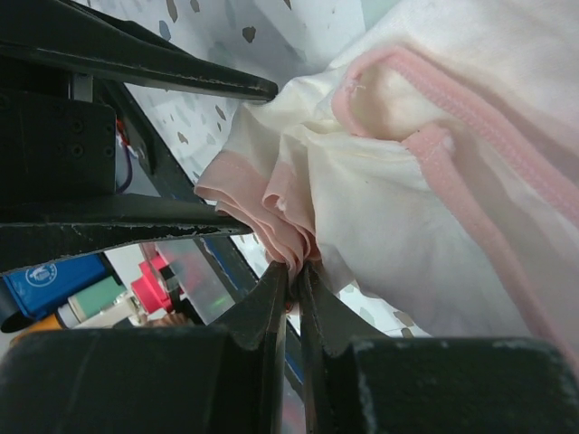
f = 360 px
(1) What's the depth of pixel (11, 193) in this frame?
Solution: That's 12.2 centimetres.
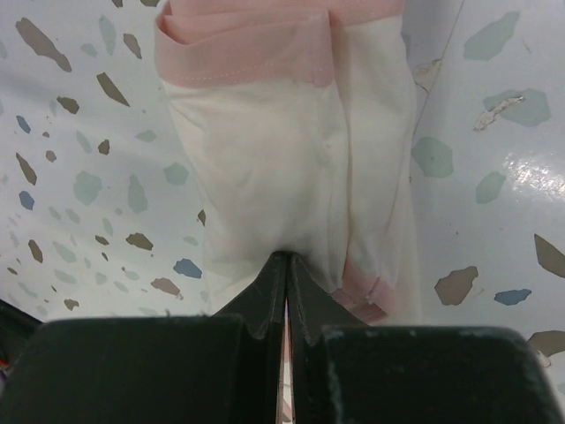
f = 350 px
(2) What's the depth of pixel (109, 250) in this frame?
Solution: That's 20.8 centimetres.
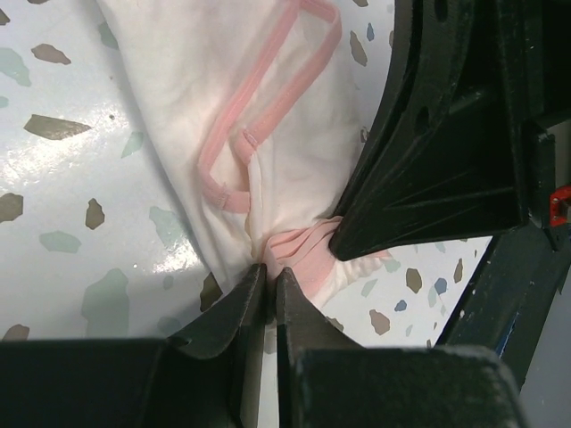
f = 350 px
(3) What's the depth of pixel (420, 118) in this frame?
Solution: That's 11.4 centimetres.
